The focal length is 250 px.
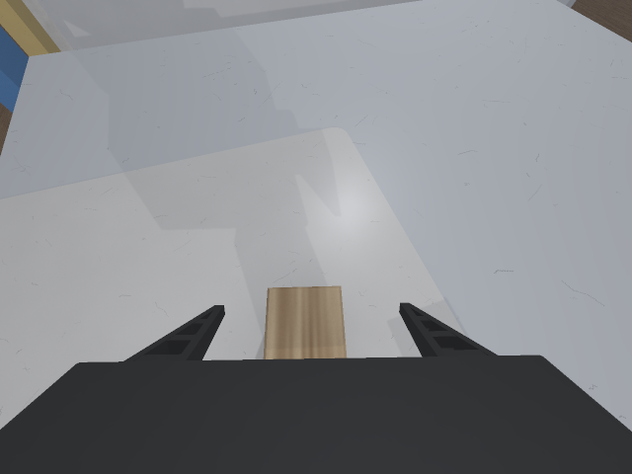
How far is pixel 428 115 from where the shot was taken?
0.220m

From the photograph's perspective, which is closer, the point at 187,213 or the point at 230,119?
the point at 187,213

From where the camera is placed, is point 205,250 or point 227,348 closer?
point 227,348

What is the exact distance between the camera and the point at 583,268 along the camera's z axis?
6.10 inches

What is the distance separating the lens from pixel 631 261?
0.158m

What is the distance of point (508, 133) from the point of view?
211 mm

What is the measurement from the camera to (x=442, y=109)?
0.224 m

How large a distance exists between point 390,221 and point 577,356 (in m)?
0.118

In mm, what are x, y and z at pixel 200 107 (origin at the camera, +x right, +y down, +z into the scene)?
(-99, -112, 218)

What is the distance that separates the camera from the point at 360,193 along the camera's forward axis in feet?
0.582

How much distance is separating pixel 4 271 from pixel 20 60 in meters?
1.745

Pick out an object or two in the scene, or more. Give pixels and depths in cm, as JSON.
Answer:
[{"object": "block", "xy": [304, 323], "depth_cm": 10.4}]

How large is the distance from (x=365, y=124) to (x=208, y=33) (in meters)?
0.215

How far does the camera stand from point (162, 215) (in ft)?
0.541

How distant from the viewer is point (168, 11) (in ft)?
1.257

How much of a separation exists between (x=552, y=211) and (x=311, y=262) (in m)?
0.170

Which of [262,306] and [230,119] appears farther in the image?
[230,119]

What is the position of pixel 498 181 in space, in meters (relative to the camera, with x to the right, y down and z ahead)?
(0.134, -0.041, 0.186)
